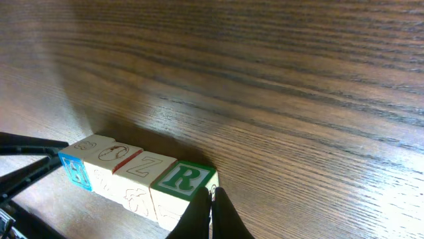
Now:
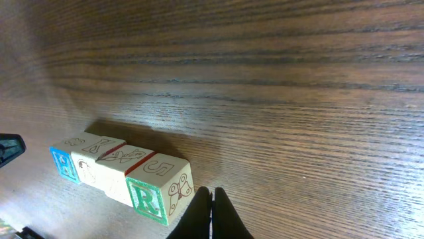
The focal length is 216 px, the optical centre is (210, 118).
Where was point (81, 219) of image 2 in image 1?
[80, 207]
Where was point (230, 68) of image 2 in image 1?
[359, 117]
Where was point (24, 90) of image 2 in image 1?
[30, 61]
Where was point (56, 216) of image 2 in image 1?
[48, 196]
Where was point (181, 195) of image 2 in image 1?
hidden
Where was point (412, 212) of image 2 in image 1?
out of view
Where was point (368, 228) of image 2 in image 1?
out of view
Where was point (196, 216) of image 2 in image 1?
on the gripper
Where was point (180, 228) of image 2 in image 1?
on the gripper
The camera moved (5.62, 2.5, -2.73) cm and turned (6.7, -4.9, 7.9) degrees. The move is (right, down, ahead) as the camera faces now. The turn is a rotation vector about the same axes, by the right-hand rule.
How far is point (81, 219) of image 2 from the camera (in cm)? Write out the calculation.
Same point in image 1: (80, 207)
Lens distortion: small
Corrected for the turn = (80, 207) rotated by (-6.7, 4.9, -7.9) degrees = (112, 250)
Parallax in x = 112 - 81 = 31 px
Pixels from centre = 112 - 210 = -98 px
Depth = (focal length * move right - pixels from centre * move ahead) / parallax = (216 * 5.62 - (-98) * (-2.73)) / 31 = (1213.92 - 267.54) / 31 = 946.38 / 31 = 30.5 cm
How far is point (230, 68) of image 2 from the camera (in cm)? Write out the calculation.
Same point in image 1: (359, 117)
Lens distortion: small
Corrected for the turn = (359, 117) rotated by (-6.7, 4.9, -7.9) degrees = (388, 120)
Parallax in x = 388 - 230 = 158 px
Pixels from centre = 388 - 210 = 178 px
Depth = (focal length * move right - pixels from centre * move ahead) / parallax = (216 * 5.62 - 178 * (-2.73)) / 158 = (1213.92 - (-485.94)) / 158 = 1699.86 / 158 = 10.8 cm
